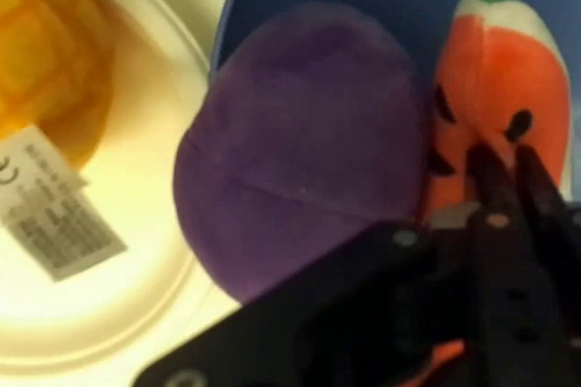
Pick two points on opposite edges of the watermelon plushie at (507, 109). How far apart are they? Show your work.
Physical size ~ 3.5 cm
Opposite edges: (433, 109), (570, 109)
Apparent size = 570 - 433 = 137 px
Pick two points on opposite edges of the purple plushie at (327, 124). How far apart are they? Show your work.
Physical size ~ 6.7 cm
Opposite edges: (175, 203), (416, 80)
Apparent size = sqrt((416 - 175)**2 + (203 - 80)**2) = 271 px
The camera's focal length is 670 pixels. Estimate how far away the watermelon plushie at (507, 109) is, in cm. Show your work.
Distance from the camera = focal length * physical size / apparent size = 670 * 3.5 / 137 = 17.1 cm
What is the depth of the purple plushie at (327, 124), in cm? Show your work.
Distance from the camera = focal length * physical size / apparent size = 670 * 6.7 / 271 = 16.6 cm
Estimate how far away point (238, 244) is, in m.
0.160
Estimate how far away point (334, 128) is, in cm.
15.9
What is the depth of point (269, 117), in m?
0.158
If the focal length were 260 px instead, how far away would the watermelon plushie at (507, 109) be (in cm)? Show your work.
Distance from the camera = focal length * physical size / apparent size = 260 * 3.5 / 137 = 6.6 cm
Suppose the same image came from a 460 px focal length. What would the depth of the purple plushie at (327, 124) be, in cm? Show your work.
Distance from the camera = focal length * physical size / apparent size = 460 * 6.7 / 271 = 11.4 cm
